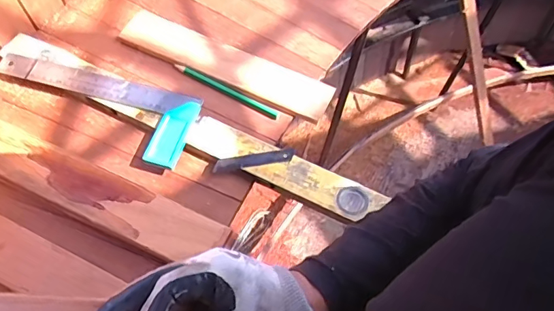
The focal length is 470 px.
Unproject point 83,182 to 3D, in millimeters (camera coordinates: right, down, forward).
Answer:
(-233, 33, 556)

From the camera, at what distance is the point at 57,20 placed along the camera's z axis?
2.404 ft

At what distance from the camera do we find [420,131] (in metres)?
1.697

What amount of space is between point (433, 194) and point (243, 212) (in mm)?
1101

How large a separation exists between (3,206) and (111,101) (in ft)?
0.618

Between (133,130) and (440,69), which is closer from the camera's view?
(133,130)

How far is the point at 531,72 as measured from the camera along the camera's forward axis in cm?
179.2

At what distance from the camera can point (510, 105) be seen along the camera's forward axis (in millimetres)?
1853

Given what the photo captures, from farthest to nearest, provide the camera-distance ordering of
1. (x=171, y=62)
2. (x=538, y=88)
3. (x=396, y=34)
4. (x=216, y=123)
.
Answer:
1. (x=538, y=88)
2. (x=396, y=34)
3. (x=171, y=62)
4. (x=216, y=123)

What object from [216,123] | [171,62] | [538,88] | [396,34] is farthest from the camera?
[538,88]

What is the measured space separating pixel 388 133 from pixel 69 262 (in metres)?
1.298

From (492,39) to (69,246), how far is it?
185.5cm

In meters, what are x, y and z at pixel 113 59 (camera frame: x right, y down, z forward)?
(-0.243, -0.143, 0.691)

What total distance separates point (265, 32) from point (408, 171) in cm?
103.8

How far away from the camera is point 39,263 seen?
1.704 ft

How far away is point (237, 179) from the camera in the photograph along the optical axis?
0.588 meters

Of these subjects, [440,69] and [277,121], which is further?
[440,69]

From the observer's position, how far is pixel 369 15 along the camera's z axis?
2.506 ft

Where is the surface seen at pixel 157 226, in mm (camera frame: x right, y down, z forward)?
(-138, 82, 538)

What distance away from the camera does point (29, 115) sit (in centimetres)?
63.9

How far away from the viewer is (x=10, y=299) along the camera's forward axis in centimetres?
35.5

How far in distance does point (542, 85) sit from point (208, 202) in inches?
68.41
